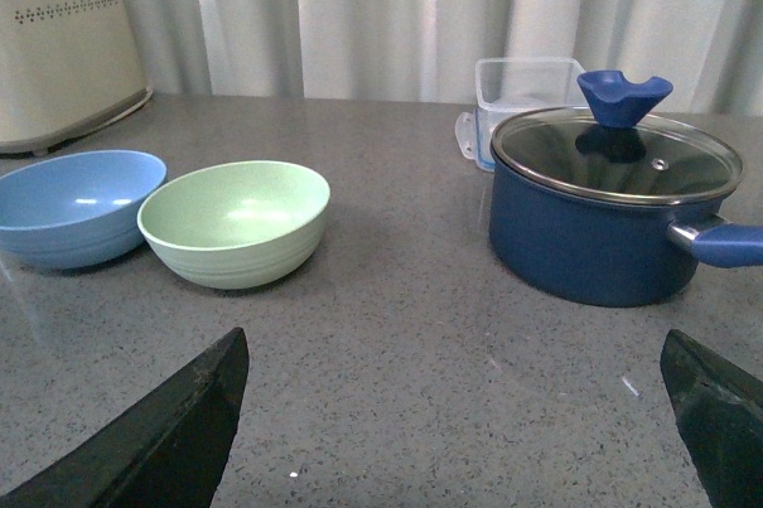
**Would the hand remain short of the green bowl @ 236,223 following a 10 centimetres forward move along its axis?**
Yes

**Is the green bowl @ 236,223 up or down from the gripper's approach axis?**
Move the gripper down.

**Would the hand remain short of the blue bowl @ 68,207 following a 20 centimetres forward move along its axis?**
Yes

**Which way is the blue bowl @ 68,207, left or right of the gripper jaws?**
Going by the photo, left.

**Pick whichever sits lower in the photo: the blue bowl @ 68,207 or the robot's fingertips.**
The robot's fingertips are lower in the photo.

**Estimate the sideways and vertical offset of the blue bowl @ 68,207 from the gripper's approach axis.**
Move 30.0 centimetres to the left and 13.0 centimetres down.

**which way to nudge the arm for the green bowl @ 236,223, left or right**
Hmm, left.

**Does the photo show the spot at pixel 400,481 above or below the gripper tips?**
The spot at pixel 400,481 appears below the gripper tips in the photo.

